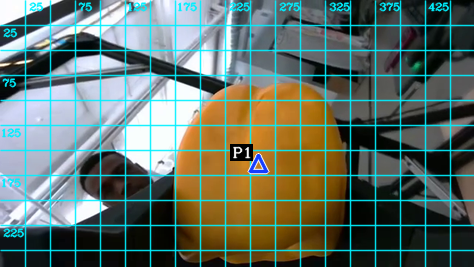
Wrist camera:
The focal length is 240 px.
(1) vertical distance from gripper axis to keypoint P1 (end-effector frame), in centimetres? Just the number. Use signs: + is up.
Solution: +2
